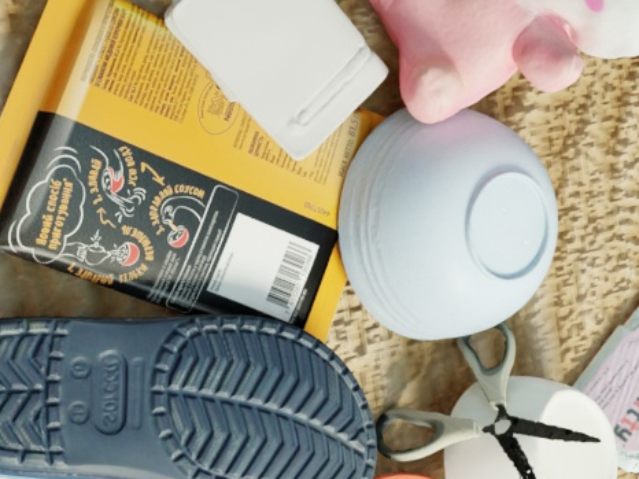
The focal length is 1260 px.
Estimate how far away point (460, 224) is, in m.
0.73
